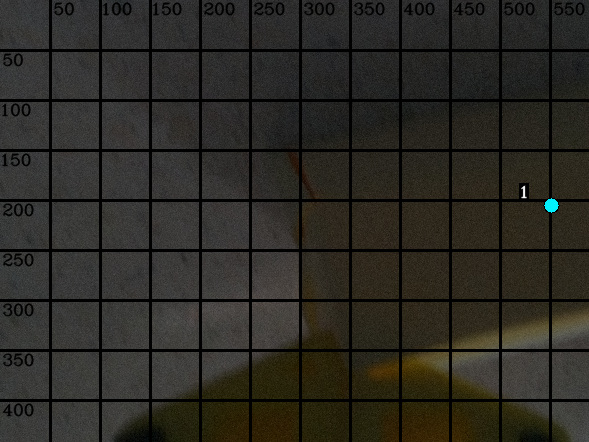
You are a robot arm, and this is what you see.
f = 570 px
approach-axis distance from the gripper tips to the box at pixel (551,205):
1 inch
